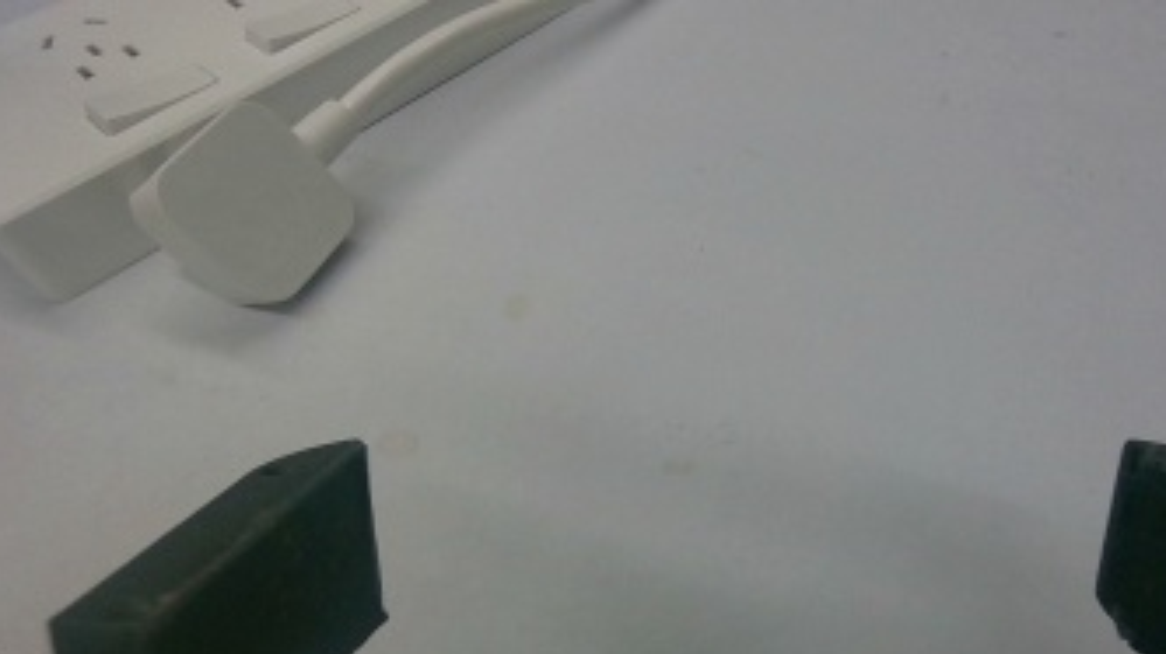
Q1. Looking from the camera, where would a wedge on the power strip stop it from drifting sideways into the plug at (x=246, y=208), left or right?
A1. right

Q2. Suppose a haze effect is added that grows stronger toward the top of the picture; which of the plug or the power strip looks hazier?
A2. the power strip

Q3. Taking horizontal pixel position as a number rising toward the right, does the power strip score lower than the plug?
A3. yes

